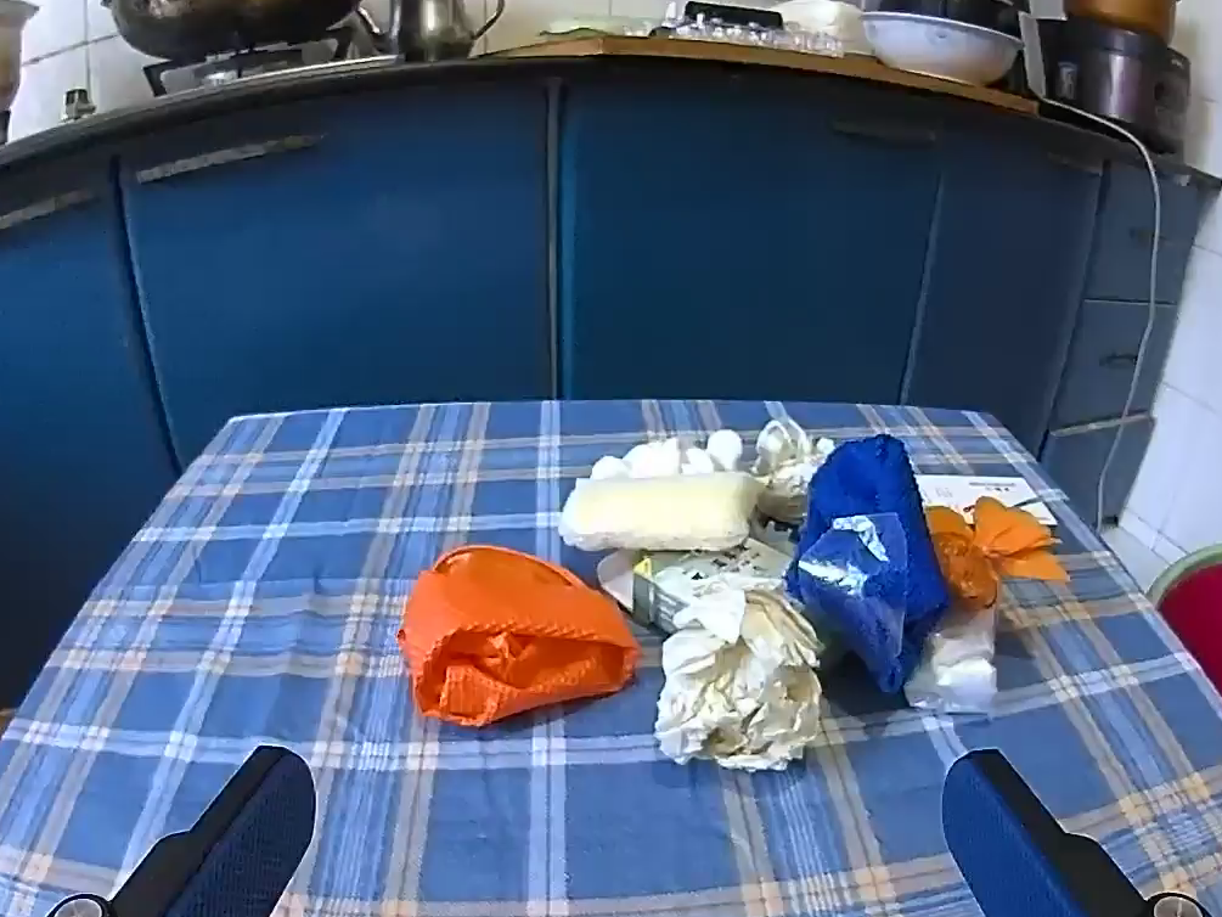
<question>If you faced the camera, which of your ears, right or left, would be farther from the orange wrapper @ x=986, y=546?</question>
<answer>right</answer>
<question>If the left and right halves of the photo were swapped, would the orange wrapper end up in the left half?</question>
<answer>yes</answer>
